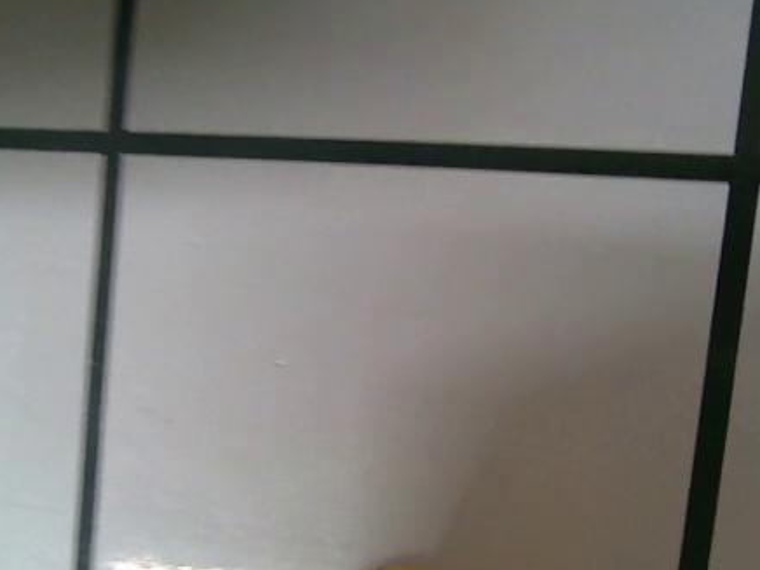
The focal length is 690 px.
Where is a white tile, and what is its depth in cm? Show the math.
Location: (466, 35)
Edge pixels: (140, 20), (744, 40)
Apparent size = √((744 - 140)² + (40 - 20)²) = 604 px
Actual size ≈ 9.4 cm
Depth = focal length × actual size / apparent size = 690 × 9.4 / 604 = 10.7 cm
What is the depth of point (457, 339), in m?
0.11
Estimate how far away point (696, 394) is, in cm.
9.7
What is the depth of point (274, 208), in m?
0.11
